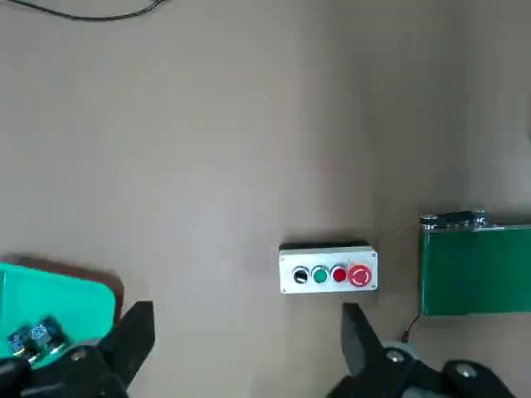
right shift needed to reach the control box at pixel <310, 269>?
Yes

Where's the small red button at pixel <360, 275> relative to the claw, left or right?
Right

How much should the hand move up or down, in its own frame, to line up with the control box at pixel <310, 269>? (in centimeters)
11.4 centimetres down

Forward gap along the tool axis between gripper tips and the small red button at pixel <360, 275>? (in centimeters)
About 38.0 centimetres

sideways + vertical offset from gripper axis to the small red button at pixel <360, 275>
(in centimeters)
16.0 centimetres right, 12.0 centimetres down

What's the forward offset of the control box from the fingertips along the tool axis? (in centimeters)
About 39.3 centimetres

